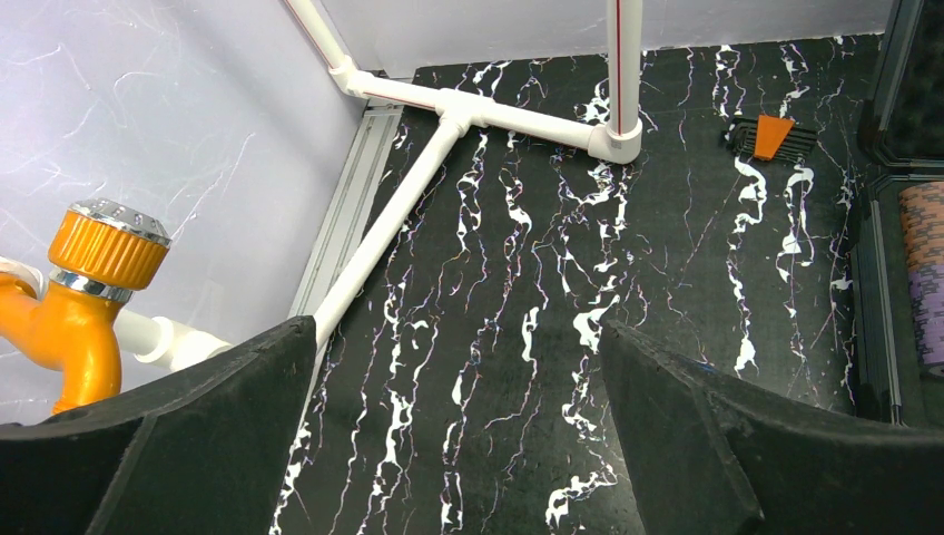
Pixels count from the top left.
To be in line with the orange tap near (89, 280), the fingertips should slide 143 millimeters left.
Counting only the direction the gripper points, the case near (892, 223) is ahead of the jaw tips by 171 millimeters.
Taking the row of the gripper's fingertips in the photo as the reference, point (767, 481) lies below it.
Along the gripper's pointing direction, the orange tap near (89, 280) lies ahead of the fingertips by 34 millimeters.
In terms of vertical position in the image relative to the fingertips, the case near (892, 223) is further up.
